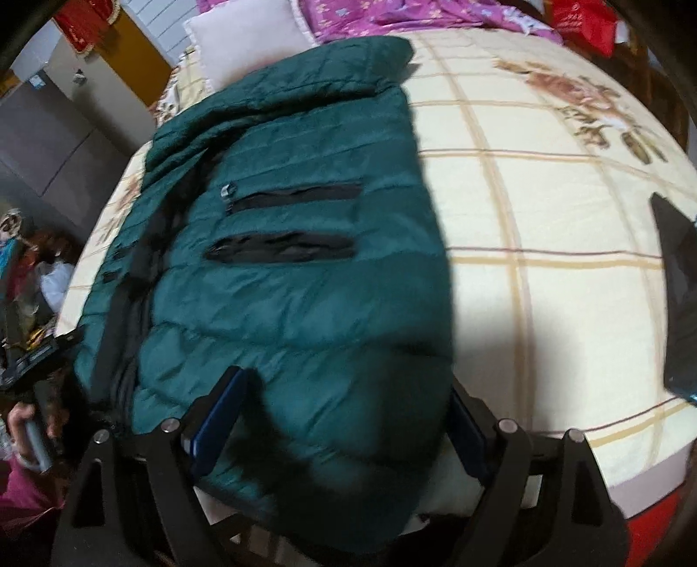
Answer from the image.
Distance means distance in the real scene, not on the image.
range the spot at [289, 408] to the spot at [246, 430]	3 centimetres
camera depth of the spot at [444, 128]	19 centimetres
nearer to lens (the spot at [246, 430] / the spot at [497, 132])	The spot at [246, 430]
the spot at [167, 443] depth estimate	6 centimetres
range to the spot at [123, 194]	55 centimetres
the spot at [289, 408] depth from viewpoint	10 centimetres
